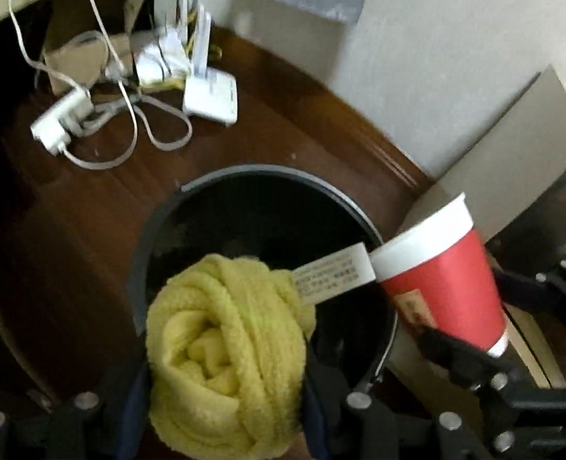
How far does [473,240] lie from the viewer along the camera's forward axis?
0.436 feet

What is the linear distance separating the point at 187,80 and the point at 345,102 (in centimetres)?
33.6

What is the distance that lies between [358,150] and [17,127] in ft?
2.446

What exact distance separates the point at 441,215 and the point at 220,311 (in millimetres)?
100

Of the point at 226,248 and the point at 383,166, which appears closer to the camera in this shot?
the point at 226,248

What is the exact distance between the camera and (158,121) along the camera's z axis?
1.932ft

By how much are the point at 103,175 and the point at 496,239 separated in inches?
22.85

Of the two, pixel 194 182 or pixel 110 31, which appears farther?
pixel 110 31

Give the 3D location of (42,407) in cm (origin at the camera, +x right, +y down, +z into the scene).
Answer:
(-27.7, 21.0, 26.0)

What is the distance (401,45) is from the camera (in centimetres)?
49.3

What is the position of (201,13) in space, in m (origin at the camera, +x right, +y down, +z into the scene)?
(-0.140, -0.448, 0.538)

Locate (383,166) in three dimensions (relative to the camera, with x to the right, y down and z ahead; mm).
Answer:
(224, -140, 680)

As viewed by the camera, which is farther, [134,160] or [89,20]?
[89,20]

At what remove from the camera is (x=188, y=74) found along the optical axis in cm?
60.0

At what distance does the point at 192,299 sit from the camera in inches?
3.87

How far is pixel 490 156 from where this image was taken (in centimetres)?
45.3

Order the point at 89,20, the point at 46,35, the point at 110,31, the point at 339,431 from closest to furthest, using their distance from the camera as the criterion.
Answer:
the point at 339,431 → the point at 46,35 → the point at 89,20 → the point at 110,31

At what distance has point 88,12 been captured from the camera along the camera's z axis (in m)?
0.574

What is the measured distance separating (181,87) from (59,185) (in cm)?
32.6

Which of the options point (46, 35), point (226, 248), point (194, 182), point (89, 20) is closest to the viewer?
point (194, 182)

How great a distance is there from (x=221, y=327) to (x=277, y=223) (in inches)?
11.49

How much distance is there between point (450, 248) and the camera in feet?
0.422

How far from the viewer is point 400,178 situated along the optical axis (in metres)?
0.678
